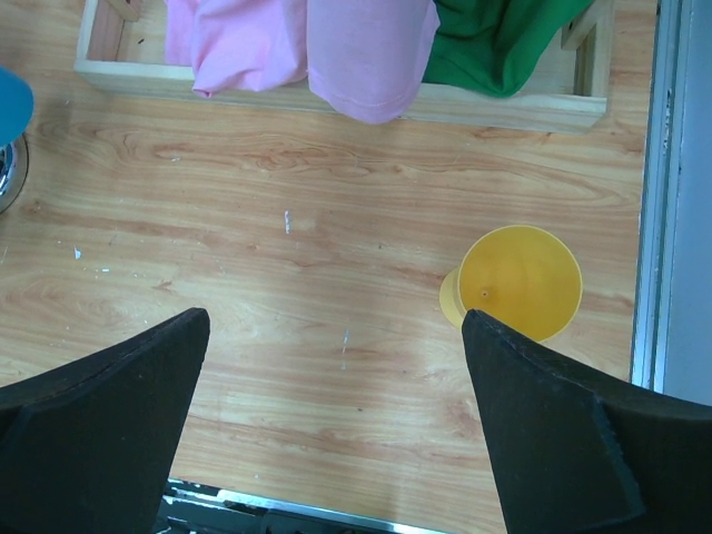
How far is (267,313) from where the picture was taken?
477mm

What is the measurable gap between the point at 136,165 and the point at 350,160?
257 millimetres

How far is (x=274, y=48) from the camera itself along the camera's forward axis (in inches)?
15.38

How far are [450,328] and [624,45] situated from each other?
372mm

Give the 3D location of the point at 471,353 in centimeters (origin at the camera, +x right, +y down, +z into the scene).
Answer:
(3.9, 2.9, 14.2)

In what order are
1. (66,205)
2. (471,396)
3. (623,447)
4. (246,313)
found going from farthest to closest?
1. (66,205)
2. (246,313)
3. (471,396)
4. (623,447)

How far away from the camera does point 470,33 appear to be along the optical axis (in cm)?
45.5

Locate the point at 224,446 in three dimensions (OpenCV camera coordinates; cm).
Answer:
(-13.9, 19.7, 46.4)

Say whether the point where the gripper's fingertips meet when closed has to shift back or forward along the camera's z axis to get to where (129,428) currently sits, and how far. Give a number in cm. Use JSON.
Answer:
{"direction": "back", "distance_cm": 5.1}

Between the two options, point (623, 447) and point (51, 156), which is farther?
point (51, 156)

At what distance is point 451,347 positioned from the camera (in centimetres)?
45.6

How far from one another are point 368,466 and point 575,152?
0.403 meters

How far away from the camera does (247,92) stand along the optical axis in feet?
1.579

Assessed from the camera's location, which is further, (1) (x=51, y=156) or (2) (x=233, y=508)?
(1) (x=51, y=156)

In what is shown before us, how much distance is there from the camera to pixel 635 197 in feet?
1.502

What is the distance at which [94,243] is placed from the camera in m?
0.506

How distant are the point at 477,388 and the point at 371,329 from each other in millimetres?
332

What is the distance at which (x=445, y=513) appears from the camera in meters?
0.436

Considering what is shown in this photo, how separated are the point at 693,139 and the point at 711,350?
0.231 meters

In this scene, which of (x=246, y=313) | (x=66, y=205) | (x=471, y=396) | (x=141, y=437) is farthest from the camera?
(x=66, y=205)

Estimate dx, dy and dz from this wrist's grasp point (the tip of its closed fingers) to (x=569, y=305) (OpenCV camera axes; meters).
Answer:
(0.156, 0.009, 0.149)

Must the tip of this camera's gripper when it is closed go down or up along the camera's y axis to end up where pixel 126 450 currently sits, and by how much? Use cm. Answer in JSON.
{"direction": "down", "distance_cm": 2.2}

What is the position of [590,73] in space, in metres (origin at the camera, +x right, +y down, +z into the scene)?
(0.239, -0.191, 0.431)

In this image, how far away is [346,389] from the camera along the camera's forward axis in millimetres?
460

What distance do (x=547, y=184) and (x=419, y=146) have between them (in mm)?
145

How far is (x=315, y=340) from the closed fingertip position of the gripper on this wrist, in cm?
32.8

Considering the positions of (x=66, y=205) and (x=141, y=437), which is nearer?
(x=141, y=437)
